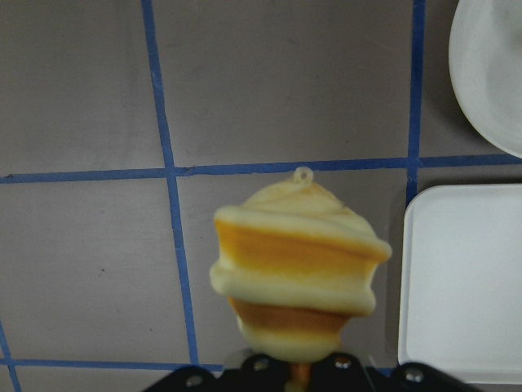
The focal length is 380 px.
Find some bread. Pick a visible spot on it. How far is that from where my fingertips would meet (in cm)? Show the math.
Where the fingertips would meet: pixel (290, 332), depth ≈ 16.0 cm
Bread: pixel (297, 269), depth ≈ 10.8 cm
Ahead = object depth - fingertip depth = 10.8 - 16.0 = -5.2 cm
Right of the fingertips ≈ -0.2 cm
Down from the fingertips ≈ -3.7 cm
Total distance = sqrt(ahead^2 + right^2 + down^2) = sqrt((-5.2)^2 + (-0.2)^2 + (-3.7)^2) = 6.4 cm
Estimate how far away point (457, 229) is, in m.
0.372
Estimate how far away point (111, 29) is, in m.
0.353
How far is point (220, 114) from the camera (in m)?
0.365
